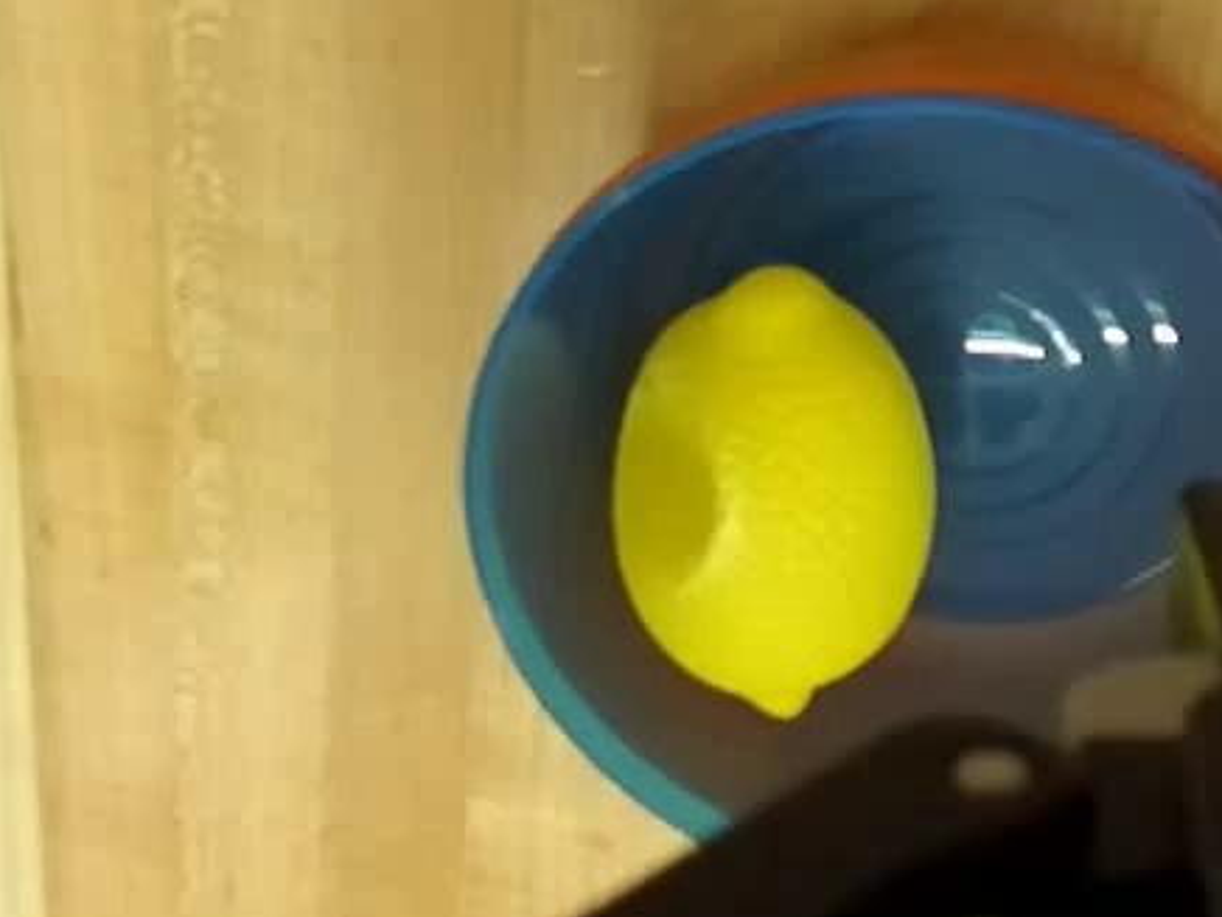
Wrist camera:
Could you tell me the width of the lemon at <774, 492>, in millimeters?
47mm.
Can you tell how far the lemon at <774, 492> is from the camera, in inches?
10.2in.
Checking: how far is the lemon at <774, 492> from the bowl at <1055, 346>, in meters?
0.051m.
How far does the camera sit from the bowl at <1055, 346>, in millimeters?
289mm.
